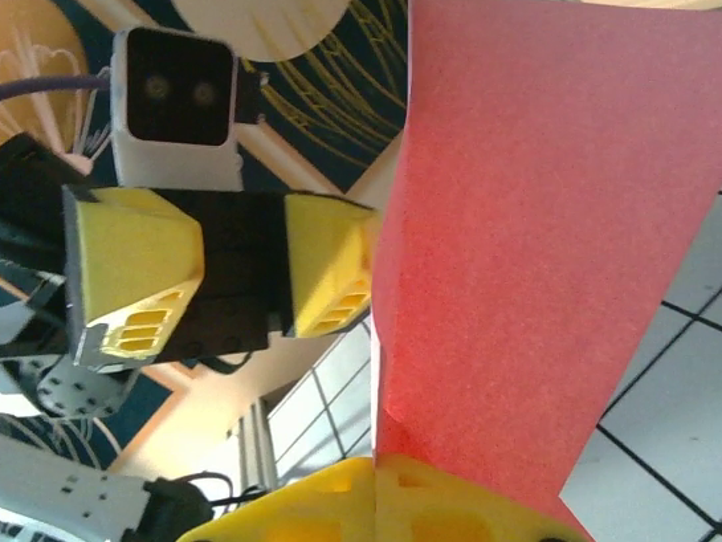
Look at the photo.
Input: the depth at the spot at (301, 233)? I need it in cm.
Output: 20.0 centimeters
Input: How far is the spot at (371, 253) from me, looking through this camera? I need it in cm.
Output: 16.4 centimeters
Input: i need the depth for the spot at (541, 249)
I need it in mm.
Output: 110 millimeters
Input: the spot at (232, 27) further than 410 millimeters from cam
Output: yes
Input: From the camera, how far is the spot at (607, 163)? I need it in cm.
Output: 10.9 centimeters
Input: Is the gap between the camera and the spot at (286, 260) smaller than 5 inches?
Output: no
